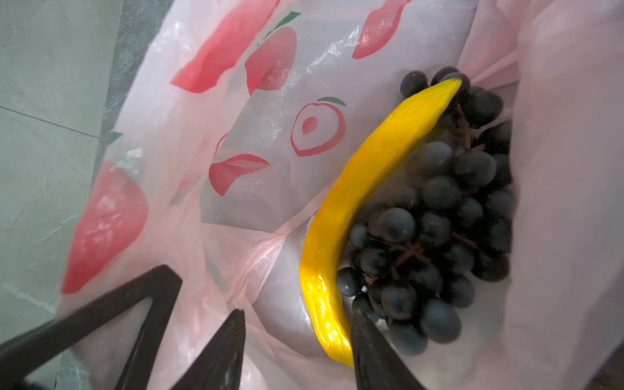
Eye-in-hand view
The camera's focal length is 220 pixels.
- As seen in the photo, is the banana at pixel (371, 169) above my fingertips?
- Yes.
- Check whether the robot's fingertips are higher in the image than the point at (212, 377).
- Yes.
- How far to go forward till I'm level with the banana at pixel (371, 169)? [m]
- Still 0.073 m.
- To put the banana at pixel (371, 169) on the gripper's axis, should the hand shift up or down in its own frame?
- Go up.
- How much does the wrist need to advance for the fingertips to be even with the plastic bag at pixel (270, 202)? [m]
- Approx. 0.122 m.
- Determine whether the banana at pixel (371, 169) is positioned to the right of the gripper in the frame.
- yes
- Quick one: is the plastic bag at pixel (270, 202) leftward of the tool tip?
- yes
